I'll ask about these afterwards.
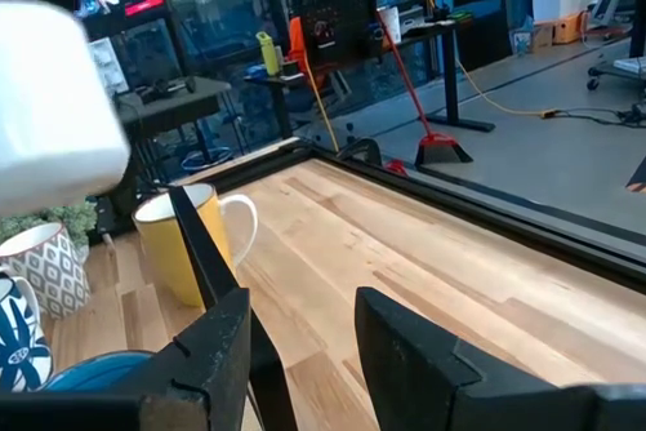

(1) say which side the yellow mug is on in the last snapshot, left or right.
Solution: Left
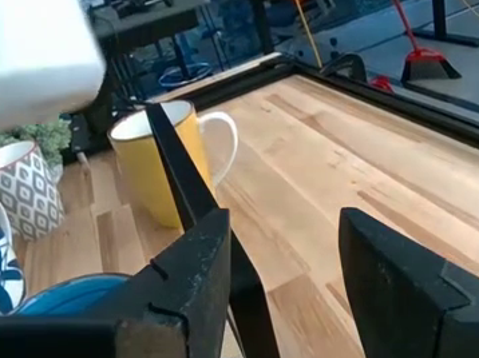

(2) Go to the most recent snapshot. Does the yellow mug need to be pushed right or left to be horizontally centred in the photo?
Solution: Right
